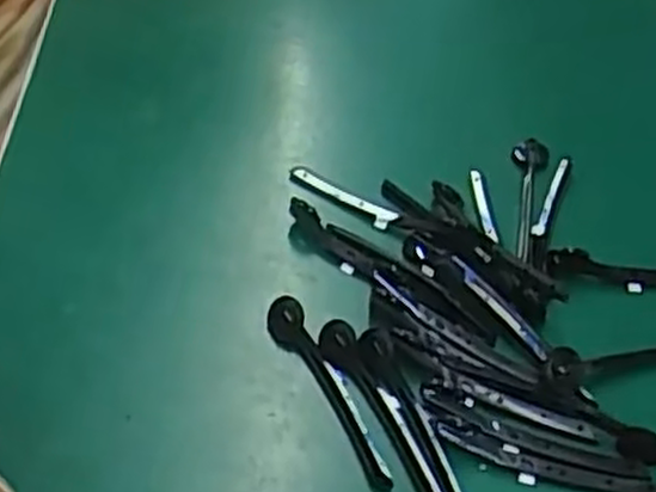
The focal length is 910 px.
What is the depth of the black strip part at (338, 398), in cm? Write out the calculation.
Edges: (273, 300), (384, 491)
Physical size ≈ 7.1 cm
Size in pixels = √((384 - 273)² + (491 - 300)²) = 221 px
Distance from the camera = focal length × physical size / size in pixels = 910 × 7.1 / 221 = 29.2 cm
